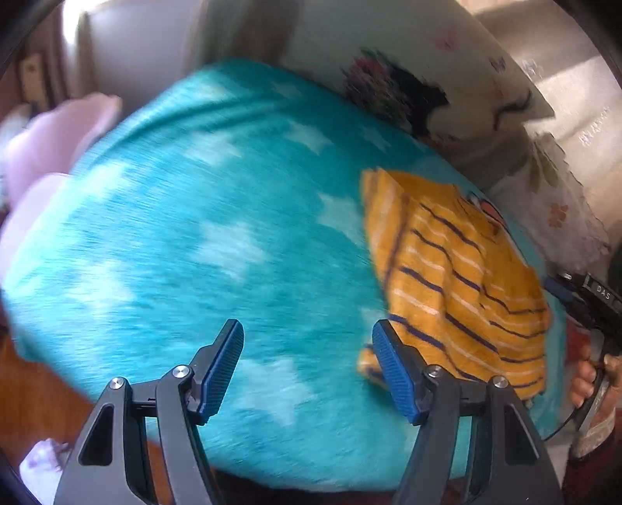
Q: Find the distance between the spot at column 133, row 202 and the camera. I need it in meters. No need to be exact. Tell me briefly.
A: The spot at column 133, row 202 lies at roughly 0.16 meters from the camera.
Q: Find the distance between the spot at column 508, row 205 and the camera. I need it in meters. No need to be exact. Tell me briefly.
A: The spot at column 508, row 205 lies at roughly 0.39 meters from the camera.
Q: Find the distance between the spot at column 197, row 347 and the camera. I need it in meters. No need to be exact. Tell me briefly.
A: The spot at column 197, row 347 lies at roughly 0.14 meters from the camera.
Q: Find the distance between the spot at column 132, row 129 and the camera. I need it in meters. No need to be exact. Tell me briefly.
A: The spot at column 132, row 129 lies at roughly 0.18 meters from the camera.
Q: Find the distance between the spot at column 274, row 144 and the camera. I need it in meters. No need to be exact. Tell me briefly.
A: The spot at column 274, row 144 lies at roughly 0.24 meters from the camera.
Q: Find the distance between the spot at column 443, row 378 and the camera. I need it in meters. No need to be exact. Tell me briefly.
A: The spot at column 443, row 378 lies at roughly 0.07 meters from the camera.
